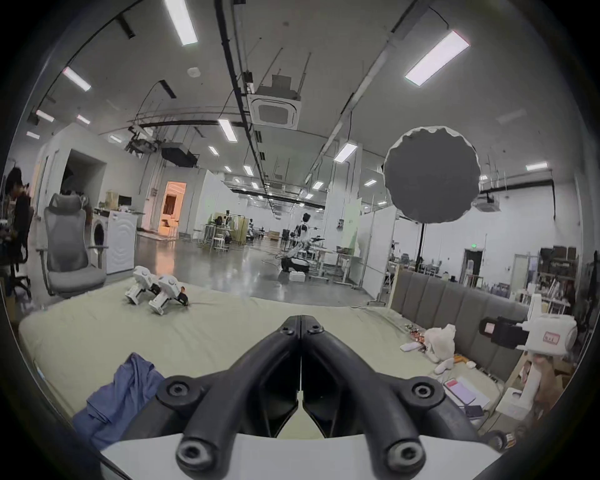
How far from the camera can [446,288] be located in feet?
2.628

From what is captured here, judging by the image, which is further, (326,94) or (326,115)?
(326,115)

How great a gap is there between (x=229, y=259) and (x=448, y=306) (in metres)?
4.756

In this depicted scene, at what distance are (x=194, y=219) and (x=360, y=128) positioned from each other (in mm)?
7007

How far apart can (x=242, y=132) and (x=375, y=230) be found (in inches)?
234.33

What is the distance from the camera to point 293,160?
8308mm

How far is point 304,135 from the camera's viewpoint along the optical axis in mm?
6315

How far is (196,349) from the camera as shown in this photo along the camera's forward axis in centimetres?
49.2

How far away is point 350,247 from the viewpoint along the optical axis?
4060mm

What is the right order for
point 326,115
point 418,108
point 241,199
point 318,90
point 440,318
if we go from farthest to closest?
point 241,199, point 326,115, point 318,90, point 418,108, point 440,318

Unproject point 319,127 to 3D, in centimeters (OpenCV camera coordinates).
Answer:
(69.5, -418.4, 566.0)

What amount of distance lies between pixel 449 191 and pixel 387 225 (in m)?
2.016

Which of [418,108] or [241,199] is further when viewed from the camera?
[241,199]

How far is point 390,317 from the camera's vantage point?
3.572 ft

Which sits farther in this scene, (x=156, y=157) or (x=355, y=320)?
(x=156, y=157)

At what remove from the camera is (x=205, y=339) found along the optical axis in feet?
1.875

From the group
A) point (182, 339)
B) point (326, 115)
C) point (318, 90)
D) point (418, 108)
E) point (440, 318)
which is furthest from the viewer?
point (326, 115)

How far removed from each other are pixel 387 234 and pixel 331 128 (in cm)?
478.2

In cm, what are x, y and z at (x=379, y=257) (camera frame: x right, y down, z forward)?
(148.5, 32.0, 312.3)

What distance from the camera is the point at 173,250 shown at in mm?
3981

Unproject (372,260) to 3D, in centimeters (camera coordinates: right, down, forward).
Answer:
(145.8, 41.0, 335.7)

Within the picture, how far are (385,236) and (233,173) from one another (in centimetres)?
724.2

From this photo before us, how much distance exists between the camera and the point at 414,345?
697mm
